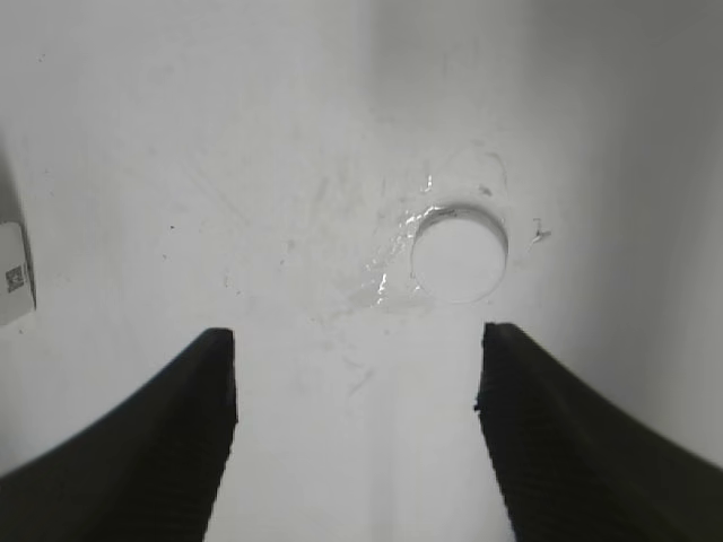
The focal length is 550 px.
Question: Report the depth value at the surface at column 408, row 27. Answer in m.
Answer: About 0.204 metres

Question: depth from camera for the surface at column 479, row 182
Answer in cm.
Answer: About 21.9 centimetres

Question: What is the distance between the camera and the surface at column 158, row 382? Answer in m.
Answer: About 0.093 metres

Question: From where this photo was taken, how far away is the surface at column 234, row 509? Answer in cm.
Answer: About 32.1 centimetres

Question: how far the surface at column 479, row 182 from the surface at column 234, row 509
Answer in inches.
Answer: About 9.3 inches

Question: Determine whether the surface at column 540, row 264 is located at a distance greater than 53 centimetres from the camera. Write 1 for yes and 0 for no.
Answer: 0

